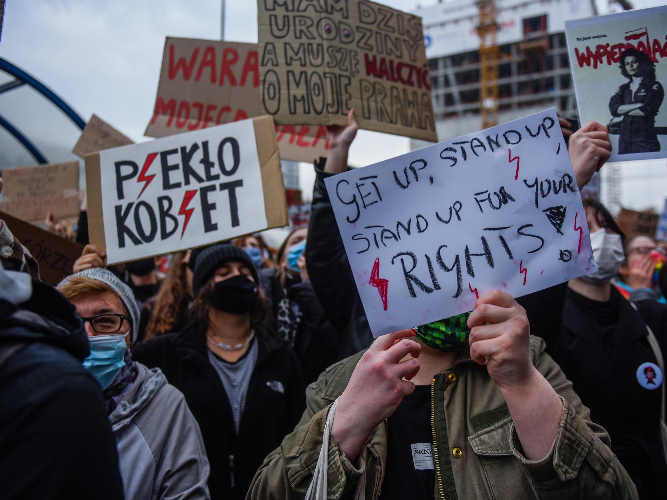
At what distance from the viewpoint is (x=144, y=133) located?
353 cm

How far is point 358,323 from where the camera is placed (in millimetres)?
2031

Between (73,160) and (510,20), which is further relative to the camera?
(510,20)

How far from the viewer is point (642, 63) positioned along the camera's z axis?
1.87 meters

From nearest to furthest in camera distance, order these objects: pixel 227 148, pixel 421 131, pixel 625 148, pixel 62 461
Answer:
pixel 62 461 → pixel 625 148 → pixel 227 148 → pixel 421 131

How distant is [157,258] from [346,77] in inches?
175

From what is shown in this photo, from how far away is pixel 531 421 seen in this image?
1.17 m

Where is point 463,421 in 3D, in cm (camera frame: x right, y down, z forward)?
(38, 49, 137)

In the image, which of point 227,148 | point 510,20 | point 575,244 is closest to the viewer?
point 575,244

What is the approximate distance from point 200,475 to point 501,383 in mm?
1259

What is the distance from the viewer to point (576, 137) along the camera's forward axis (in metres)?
1.72

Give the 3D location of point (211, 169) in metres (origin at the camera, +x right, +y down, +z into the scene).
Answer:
(-0.64, -0.42, 2.49)

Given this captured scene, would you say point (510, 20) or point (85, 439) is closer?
point (85, 439)

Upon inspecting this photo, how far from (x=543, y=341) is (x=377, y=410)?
756 mm

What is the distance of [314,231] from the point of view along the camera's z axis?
2330 mm

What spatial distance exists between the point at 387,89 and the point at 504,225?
1.78 meters

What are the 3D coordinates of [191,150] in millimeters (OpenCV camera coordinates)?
(-753, -527, 2512)

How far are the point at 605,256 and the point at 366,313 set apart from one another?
1.94m

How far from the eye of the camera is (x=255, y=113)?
11.9 ft

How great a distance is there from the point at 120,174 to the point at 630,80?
7.87ft

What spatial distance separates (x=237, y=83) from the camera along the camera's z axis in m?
3.64

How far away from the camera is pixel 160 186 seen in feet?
8.13

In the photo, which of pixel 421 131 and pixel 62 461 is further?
pixel 421 131
